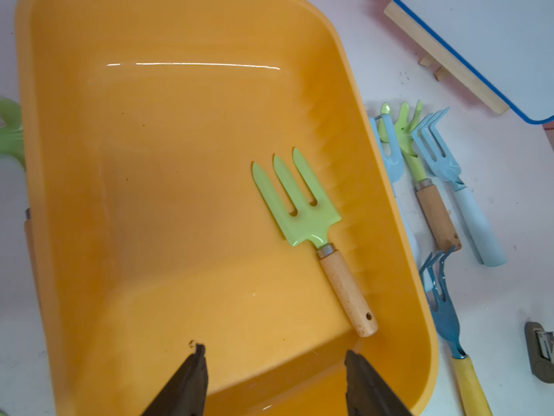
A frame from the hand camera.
forward end effector travel left to the wooden handle at 337,270 (centimetres) = 13.9
the wooden handle at 337,270 left-right relation to gripper = right
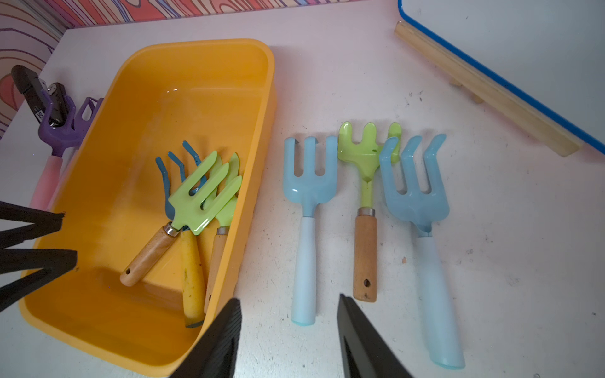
forward end effector travel left to the pale blue hand rake at 419,208 (centimetres) = 13.4
the pale blue hand rake at 419,208 left-right relation to gripper = right
